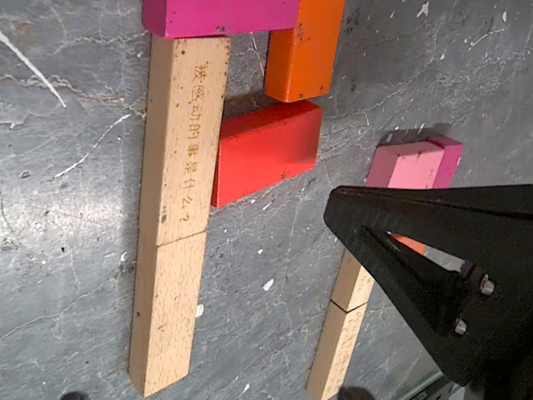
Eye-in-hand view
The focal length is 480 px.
Determine the physical width of the red block near 267,147. Answer in centimeters.

3 centimetres

What's the depth of the red block near 267,147 in this frame in centimeters?

20 centimetres

